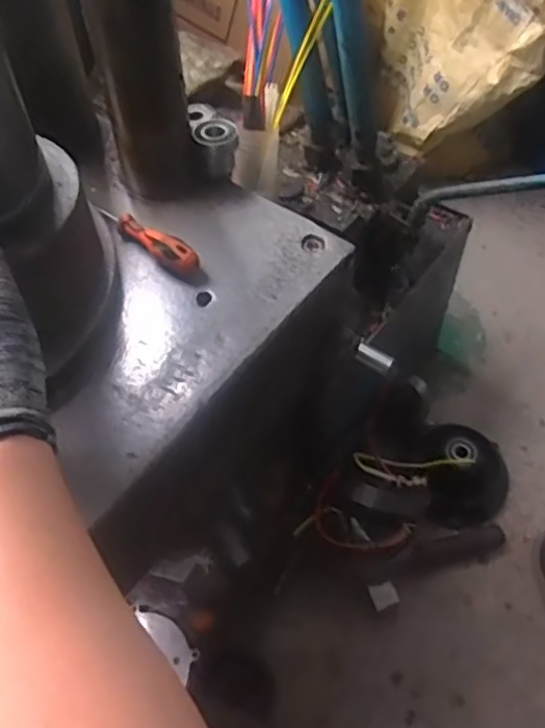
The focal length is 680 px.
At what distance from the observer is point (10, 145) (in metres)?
0.436

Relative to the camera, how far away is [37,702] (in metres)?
0.247

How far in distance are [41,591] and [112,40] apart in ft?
1.242

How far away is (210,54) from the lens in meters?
0.797

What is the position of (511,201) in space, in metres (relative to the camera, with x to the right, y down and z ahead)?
(0.452, -0.307, 1.290)

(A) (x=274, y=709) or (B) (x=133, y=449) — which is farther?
(A) (x=274, y=709)

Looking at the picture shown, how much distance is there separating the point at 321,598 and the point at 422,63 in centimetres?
83.3

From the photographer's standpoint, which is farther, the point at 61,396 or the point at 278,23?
the point at 278,23

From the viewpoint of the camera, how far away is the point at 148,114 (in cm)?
53.7

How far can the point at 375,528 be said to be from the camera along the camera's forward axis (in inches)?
33.49

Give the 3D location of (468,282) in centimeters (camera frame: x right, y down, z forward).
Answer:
(32.7, -13.5, 113.5)

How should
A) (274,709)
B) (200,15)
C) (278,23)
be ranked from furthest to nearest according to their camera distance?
1. (200,15)
2. (274,709)
3. (278,23)

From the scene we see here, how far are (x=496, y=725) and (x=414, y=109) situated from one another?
2.960 ft

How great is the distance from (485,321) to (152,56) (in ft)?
2.453

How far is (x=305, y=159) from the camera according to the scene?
74.0 centimetres

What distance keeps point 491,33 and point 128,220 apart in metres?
0.712

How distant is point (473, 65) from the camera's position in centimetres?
102.0

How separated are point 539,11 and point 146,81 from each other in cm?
62.7

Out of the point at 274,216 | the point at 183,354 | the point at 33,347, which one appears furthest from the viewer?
the point at 274,216

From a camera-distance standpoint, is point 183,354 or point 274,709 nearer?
point 183,354

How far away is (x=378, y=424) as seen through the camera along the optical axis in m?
0.876

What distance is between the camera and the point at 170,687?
11.19 inches

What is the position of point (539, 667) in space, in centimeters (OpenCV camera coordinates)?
(31.3, 35.5, 79.8)
